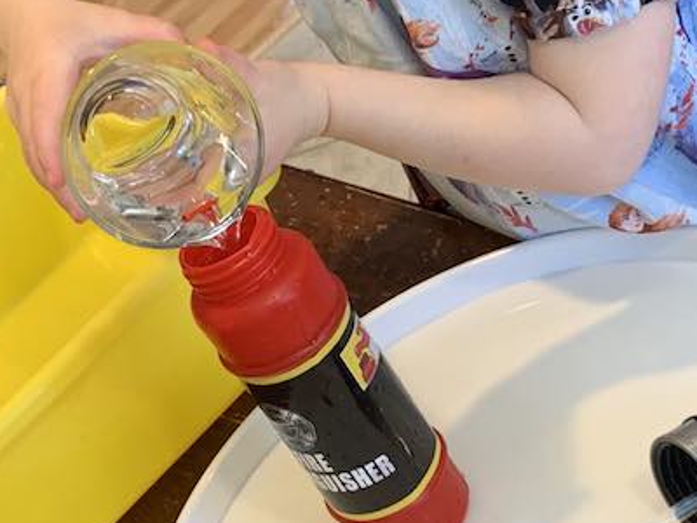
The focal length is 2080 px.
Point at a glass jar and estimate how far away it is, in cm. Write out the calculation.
Pixel: (162, 145)
Edges: (115, 51), (209, 239)
Size in the image = √((209 − 115)² + (239 − 51)²) = 210 px
Real size ≈ 7.9 cm
Depth = focal length × real size ÷ size in the image = 2080 × 7.9 ÷ 210 = 78.2 cm
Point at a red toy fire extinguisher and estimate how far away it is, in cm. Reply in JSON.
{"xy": [324, 389], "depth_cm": 81.2}
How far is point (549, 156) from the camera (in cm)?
91.0
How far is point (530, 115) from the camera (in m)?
0.908
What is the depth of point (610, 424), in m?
0.897
